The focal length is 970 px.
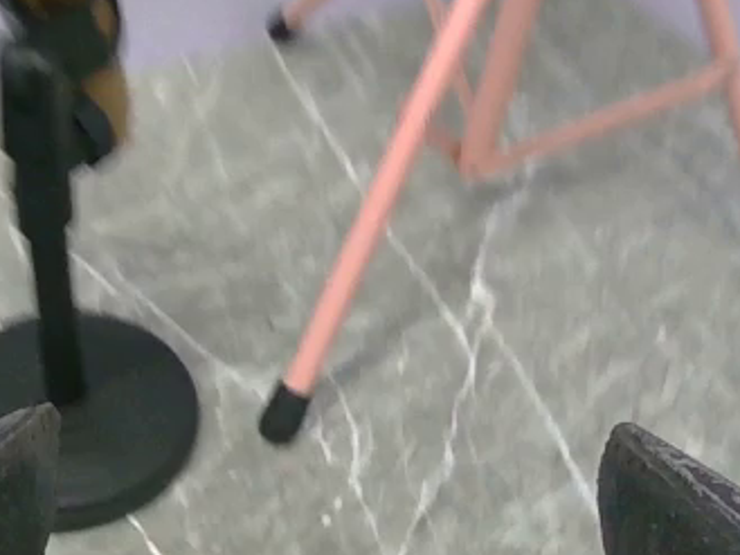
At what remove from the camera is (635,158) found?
0.67 metres

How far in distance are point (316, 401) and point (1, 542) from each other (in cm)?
34.1

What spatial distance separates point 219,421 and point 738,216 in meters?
0.38

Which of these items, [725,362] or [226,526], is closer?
[226,526]

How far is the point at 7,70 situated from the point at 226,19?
380 mm

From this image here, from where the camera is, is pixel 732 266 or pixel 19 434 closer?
pixel 19 434

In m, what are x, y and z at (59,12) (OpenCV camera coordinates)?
(-0.102, -0.087, 0.322)

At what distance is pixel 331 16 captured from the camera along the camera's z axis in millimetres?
731

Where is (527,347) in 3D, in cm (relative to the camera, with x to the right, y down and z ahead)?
(8.4, 3.8, 51.7)

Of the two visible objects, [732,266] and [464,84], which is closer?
[732,266]

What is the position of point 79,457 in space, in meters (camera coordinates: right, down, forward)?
(-0.120, 0.075, 0.399)

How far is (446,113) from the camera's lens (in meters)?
0.67

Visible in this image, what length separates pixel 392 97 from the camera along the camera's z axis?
67.0 centimetres

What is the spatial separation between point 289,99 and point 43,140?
13.15 inches

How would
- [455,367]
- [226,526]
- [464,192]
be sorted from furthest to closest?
[464,192]
[455,367]
[226,526]

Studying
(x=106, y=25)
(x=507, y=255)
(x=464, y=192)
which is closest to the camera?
(x=106, y=25)

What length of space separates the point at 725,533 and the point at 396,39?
66.2 centimetres

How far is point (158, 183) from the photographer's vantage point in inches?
22.12

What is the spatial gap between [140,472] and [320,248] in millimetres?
186

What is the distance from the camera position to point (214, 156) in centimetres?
59.0

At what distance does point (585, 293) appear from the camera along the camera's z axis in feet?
1.82

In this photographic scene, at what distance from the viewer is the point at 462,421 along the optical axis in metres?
0.47

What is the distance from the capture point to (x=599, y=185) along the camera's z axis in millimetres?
634
